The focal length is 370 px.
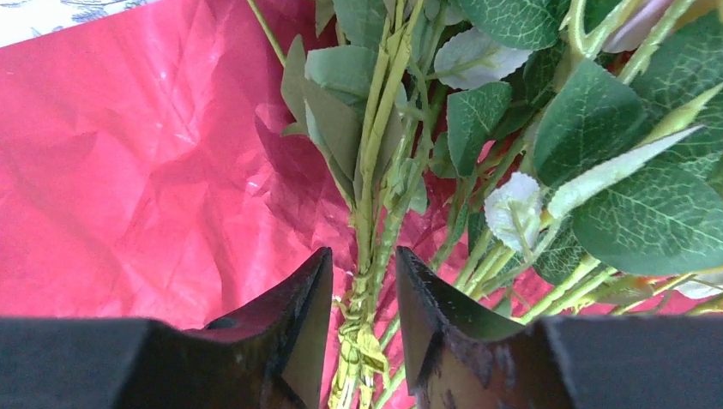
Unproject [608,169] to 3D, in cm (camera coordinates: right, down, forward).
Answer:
(6.5, -0.9, 9.6)

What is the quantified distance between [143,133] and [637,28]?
0.616 ft

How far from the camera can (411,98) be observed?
0.390 ft

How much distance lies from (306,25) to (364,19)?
40 mm

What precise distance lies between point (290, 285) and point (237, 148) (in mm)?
87

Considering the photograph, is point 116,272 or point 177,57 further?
point 116,272

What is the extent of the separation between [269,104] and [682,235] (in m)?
0.145

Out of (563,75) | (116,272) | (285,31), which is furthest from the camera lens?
(116,272)

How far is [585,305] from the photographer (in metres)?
0.162

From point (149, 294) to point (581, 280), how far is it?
0.207m

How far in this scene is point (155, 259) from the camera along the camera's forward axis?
18.8cm

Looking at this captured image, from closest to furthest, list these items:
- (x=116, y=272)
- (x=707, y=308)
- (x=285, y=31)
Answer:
(x=285, y=31) → (x=707, y=308) → (x=116, y=272)

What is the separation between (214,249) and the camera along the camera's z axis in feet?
0.605

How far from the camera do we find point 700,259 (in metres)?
0.096

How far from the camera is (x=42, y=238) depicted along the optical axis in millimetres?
182

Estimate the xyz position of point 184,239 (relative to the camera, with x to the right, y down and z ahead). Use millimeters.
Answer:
(-88, 17, 184)

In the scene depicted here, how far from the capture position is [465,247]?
17.3cm

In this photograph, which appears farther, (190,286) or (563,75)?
(190,286)

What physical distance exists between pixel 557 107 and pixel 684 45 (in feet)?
0.124

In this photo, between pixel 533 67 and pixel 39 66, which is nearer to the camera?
pixel 533 67

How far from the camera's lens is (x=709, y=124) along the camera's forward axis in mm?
95

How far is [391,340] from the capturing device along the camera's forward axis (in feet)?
0.614

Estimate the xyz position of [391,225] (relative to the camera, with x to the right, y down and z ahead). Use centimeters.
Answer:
(1.2, 0.8, 14.7)
